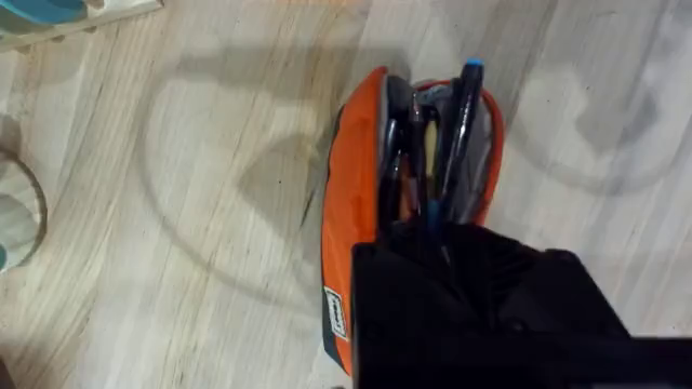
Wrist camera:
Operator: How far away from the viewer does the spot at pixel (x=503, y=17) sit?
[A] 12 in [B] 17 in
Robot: A
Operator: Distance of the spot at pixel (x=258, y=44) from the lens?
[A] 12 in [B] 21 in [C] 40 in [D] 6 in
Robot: A
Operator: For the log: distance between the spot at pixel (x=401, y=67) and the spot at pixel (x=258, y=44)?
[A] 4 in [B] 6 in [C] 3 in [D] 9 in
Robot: A
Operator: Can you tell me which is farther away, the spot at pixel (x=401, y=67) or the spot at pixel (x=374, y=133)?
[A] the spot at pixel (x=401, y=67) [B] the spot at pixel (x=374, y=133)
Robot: A
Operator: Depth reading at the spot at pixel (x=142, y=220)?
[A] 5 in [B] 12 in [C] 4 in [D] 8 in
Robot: B
